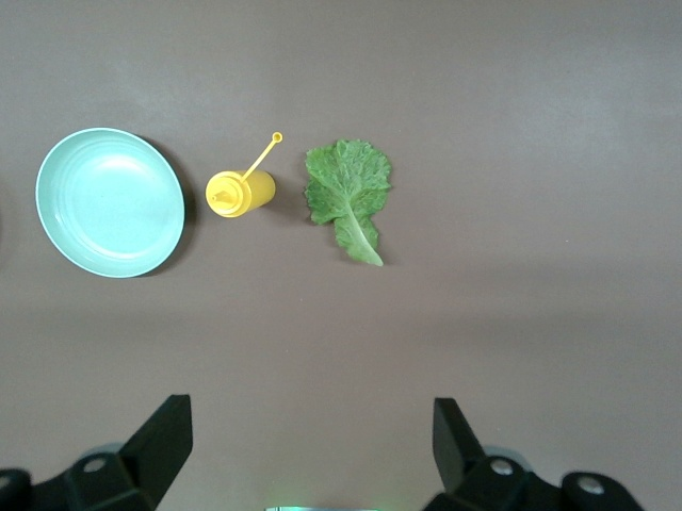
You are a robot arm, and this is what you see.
What distance is the leaf at <346, 191> from the camera at? (in cm) Number only. Answer: 53.9
How much up or down, in end-effector terms, separates the jaws' aim from the leaf at <346, 191>? (in cm) Number only. Use signs: + is down. Answer: -10.2
Find the left/right offset of the leaf at <346, 191> relative to the tips of the gripper. (in cm) Number only. Positive means right. Answer: +1.9
